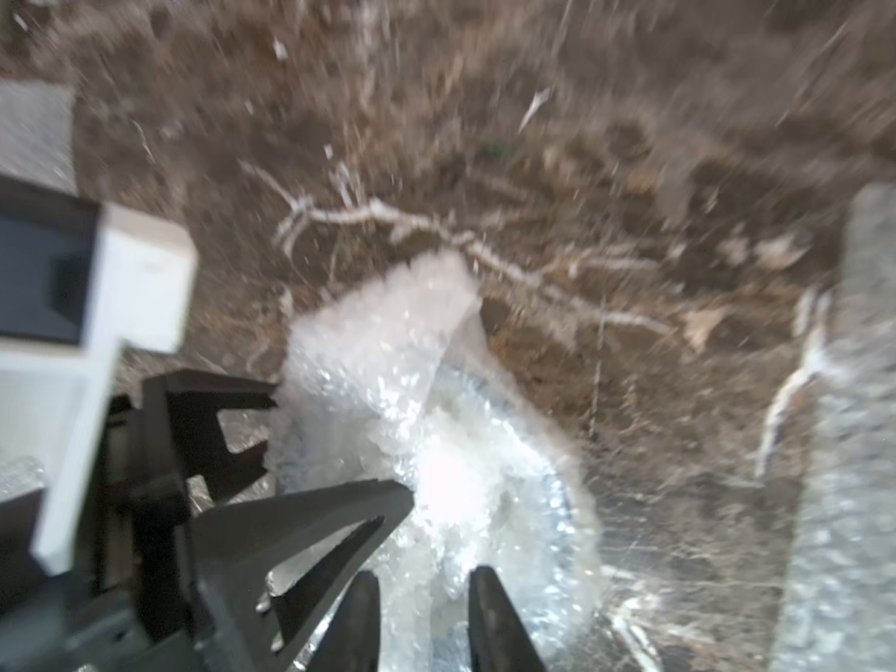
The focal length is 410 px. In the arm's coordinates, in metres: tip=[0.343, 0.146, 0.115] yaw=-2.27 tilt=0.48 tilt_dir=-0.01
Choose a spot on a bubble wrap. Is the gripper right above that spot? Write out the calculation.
Bubble wrap: pixel (890, 642)
Where the gripper would land: (495, 450)
Gap right in the image ≈ 0.152 m
Gap up in the image ≈ -0.054 m
Image right, in the arm's axes = (cos(yaw), sin(yaw)) = (cos(-2.27), sin(-2.27)) = (-0.644, -0.765)
Image up, in the arm's axes = (-sin(yaw), cos(yaw)) = (0.765, -0.644)
Move = gap right × image right + gap up × image up = 0.152 × (-0.644, -0.765) + (-0.054) × (0.765, -0.644) = (-0.139, -0.082) m
Target = tip + move = (0.343, 0.146) + (-0.139, -0.082) = (0.204, 0.064) m
Distance to move = √((-0.139)² + (-0.082)²) = 0.161 m
Lined up (within 0.02 m)? 0.161 ≥ 0.02, so no
